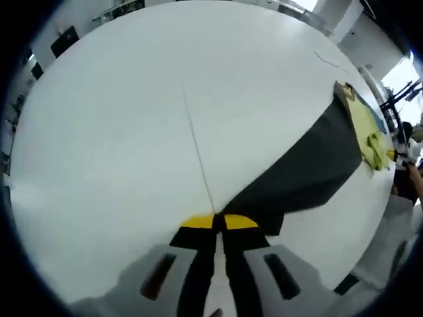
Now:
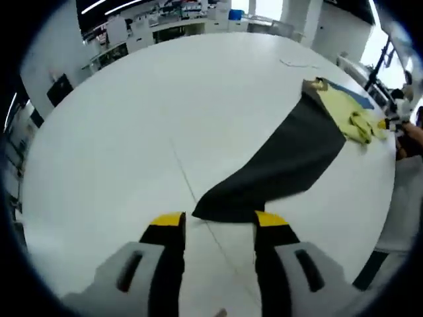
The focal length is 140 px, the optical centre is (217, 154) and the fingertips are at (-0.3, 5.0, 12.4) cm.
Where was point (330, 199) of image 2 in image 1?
[336, 220]
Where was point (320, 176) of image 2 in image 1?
[335, 193]
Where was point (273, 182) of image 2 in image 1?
[296, 191]
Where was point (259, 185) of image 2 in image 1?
[283, 193]
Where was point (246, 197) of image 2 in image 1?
[268, 204]
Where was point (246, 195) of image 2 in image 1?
[270, 202]
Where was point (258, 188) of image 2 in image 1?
[281, 195]
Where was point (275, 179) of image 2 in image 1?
[299, 189]
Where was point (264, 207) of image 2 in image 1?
[283, 217]
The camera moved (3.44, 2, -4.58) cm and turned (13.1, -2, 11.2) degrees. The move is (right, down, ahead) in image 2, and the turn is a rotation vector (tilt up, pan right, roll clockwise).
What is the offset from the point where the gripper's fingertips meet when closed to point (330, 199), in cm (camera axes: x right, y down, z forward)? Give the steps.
Match in image 1: (336, 220)
Lens distortion: too large to triangulate
Estimated depth: about 15.7 cm
Right of the camera: about 17.9 cm
Down from the camera: about 7.1 cm
From the fingertips = (right, down, depth) - fingertips = (17.9, 7.1, 15.7) - (-0.3, 5.0, 12.4) = (18.2, 2.1, 3.3) cm
Is that point where the fingertips would close? no
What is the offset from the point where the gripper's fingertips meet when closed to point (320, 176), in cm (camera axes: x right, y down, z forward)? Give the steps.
Match in image 1: (335, 193)
Lens distortion: too large to triangulate
Estimated depth: about 17.8 cm
Right of the camera: about 16.6 cm
Down from the camera: about 3.5 cm
From the fingertips = (right, down, depth) - fingertips = (16.6, 3.5, 17.8) - (-0.3, 5.0, 12.4) = (16.9, -1.5, 5.4) cm
Is that point where the fingertips would close? no
